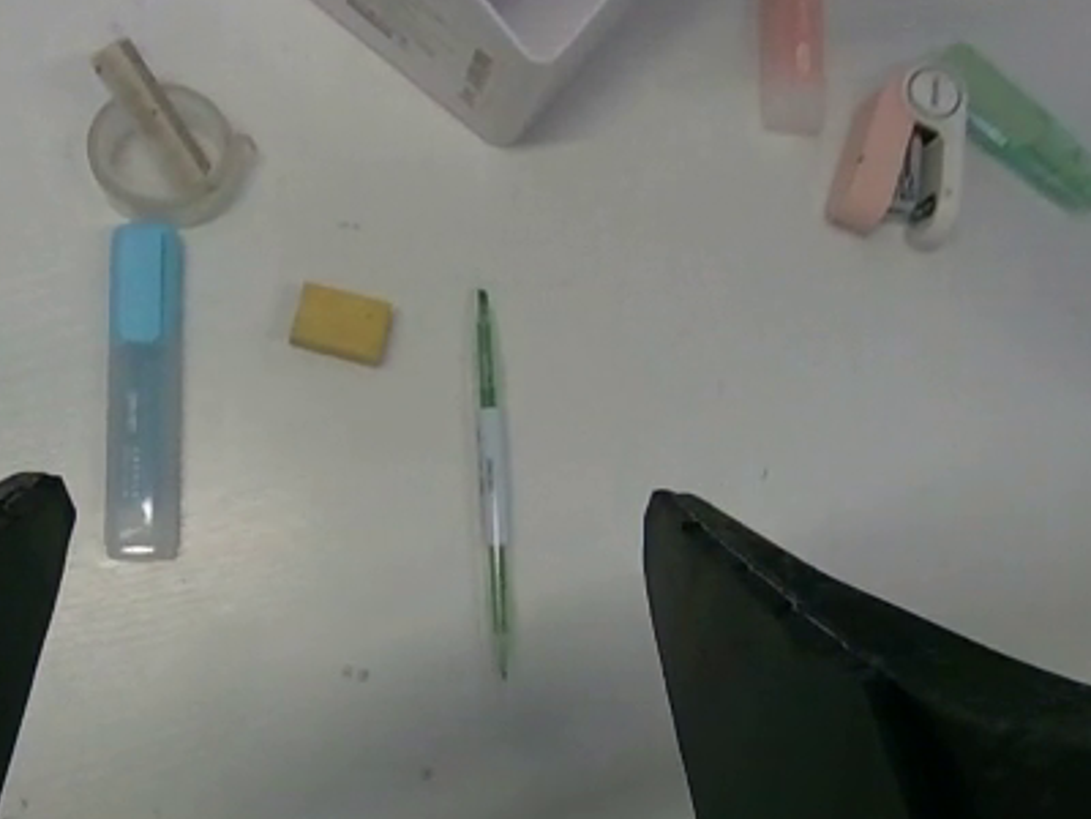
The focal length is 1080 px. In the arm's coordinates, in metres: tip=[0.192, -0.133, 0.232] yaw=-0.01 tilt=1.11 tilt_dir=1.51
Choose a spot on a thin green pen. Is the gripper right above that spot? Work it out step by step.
Thin green pen: at (492, 424)
Spot straight below the gripper: (312, 580)
Gap right in the image ≈ 0.062 m
Gap up in the image ≈ 0.056 m
Image right, in the arm's axes = (cos(yaw), sin(yaw)) = (cos(-0.01), sin(-0.01)) = (1.000, -0.010)
Image up, in the arm's axes = (-sin(yaw), cos(yaw)) = (0.010, 1.000)
Move = gap right · image right + gap up · image up = 0.062 · (1.000, -0.010) + 0.056 · (0.010, 1.000) = (0.063, 0.055) m
Goal = tip + move = (0.192, -0.133) + (0.063, 0.055) = (0.255, -0.078) m
Length of the move = √(0.063² + 0.055²) = 0.084 m
Lined up (within 0.02 m)? 0.084 ≥ 0.02, so no
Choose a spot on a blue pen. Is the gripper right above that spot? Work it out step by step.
Blue pen: at (148, 260)
Spot straight below the gripper: (312, 580)
Gap right in the image ≈ -0.060 m
Gap up in the image ≈ 0.106 m
Image right, in the arm's axes = (cos(yaw), sin(yaw)) = (cos(-0.01), sin(-0.01)) = (1.000, -0.010)
Image up, in the arm's axes = (-sin(yaw), cos(yaw)) = (0.010, 1.000)
Move = gap right · image right + gap up · image up = -0.060 · (1.000, -0.010) + 0.106 · (0.010, 1.000) = (-0.059, 0.107) m
Goal = tip + move = (0.192, -0.133) + (-0.059, 0.107) = (0.133, -0.026) m
Length of the move = √((-0.059)² + 0.107²) = 0.122 m
Lined up (within 0.02 m)? 0.122 ≥ 0.02, so no
